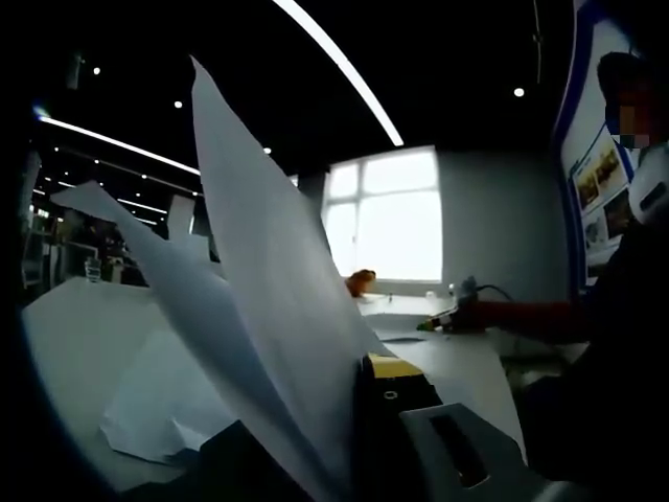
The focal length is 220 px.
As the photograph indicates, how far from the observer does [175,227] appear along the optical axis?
12.850 ft

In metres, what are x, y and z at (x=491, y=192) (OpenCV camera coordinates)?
(1.658, -0.696, 2.180)

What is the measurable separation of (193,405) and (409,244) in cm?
259.7

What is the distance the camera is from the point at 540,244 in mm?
1836

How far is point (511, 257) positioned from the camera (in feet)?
6.53

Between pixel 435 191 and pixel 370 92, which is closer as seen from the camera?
pixel 370 92

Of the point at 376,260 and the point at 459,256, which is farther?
the point at 376,260

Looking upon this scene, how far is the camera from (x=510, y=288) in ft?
6.41

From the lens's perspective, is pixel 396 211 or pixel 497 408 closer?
pixel 497 408

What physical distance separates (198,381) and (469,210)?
269.0 centimetres

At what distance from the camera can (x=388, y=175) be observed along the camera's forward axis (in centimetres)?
284.2

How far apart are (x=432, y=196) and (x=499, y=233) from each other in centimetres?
93.4

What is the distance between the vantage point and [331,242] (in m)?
3.08

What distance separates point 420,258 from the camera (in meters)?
2.48

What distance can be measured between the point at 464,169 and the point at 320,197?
2.11 meters

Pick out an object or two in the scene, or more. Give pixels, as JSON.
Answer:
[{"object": "white table", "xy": [73, 324]}, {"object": "loose sheet", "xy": [157, 403]}]

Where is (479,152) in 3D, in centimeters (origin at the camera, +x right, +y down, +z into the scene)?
(163.8, -128.2, 229.6)

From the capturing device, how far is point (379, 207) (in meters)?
2.83
